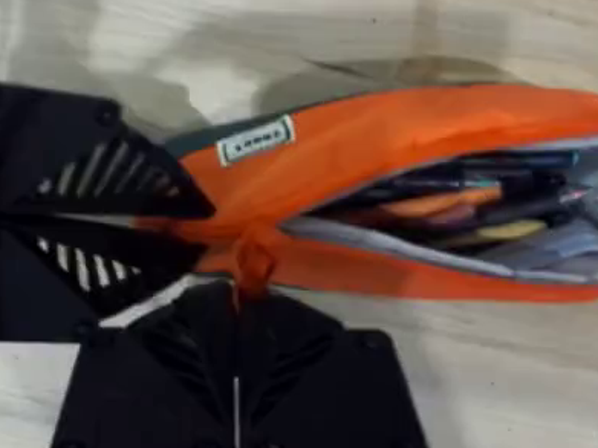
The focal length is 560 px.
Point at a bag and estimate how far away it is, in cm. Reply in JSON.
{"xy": [273, 165], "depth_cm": 23.3}
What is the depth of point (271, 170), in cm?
23.1
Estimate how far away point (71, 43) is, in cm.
29.2
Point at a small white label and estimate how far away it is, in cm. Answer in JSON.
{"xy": [273, 135], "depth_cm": 24.5}
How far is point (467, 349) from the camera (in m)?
0.334
